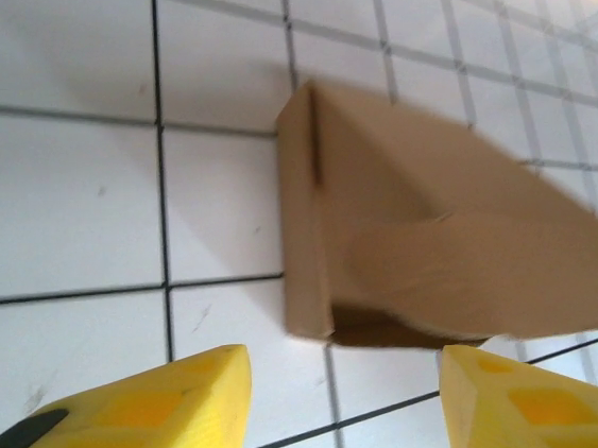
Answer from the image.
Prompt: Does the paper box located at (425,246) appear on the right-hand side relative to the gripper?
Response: Yep

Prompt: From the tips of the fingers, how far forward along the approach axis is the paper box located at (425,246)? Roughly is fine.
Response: Around 6 cm

